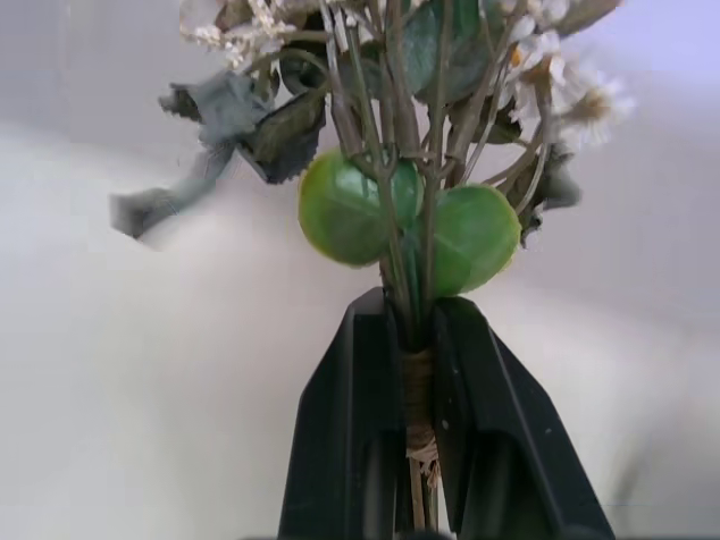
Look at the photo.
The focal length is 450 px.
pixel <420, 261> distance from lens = 0.08 m
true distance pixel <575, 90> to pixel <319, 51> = 0.06 m
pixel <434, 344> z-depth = 0.08 m
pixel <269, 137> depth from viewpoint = 0.09 m
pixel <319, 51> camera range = 0.09 m
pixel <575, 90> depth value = 0.10 m
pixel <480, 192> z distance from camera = 0.09 m
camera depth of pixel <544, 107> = 0.10 m
